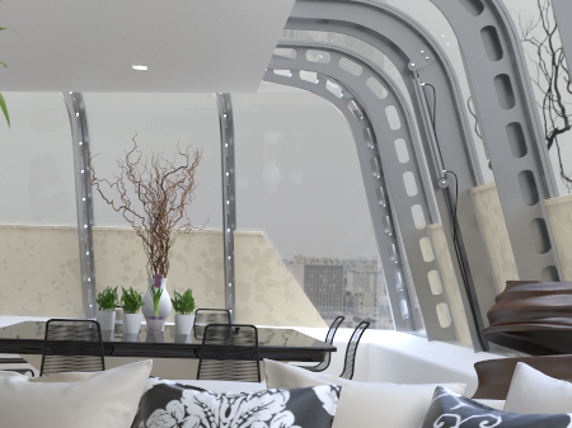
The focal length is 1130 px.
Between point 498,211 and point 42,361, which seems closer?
point 42,361

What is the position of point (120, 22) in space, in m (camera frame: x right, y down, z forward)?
(-1.11, -1.28, 7.67)

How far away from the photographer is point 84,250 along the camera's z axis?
12.0 meters

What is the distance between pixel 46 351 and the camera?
713cm

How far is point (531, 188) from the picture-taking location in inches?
271

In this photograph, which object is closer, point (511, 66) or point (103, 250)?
point (511, 66)

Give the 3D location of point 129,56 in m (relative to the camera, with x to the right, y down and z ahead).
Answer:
(-1.22, -1.21, 8.82)

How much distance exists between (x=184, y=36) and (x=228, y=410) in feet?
17.8

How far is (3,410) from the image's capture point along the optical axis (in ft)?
9.48

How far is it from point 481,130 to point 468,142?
133cm

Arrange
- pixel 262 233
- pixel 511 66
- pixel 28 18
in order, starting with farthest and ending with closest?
pixel 262 233 > pixel 28 18 > pixel 511 66

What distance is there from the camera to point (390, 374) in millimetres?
10095

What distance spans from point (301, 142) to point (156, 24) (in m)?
4.04

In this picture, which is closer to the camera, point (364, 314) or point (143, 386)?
point (143, 386)

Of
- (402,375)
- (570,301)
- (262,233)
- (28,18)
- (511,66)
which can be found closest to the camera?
(570,301)

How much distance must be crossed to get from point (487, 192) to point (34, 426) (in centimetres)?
544

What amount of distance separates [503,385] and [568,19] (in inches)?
73.3

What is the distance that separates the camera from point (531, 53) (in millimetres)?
6572

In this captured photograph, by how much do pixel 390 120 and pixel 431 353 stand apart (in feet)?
8.40

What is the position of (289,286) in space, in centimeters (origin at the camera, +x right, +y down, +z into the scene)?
(3, 77, 1186)

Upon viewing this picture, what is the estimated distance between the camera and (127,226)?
1205 cm

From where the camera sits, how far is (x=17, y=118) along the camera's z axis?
1195 cm

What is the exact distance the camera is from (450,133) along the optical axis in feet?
27.1
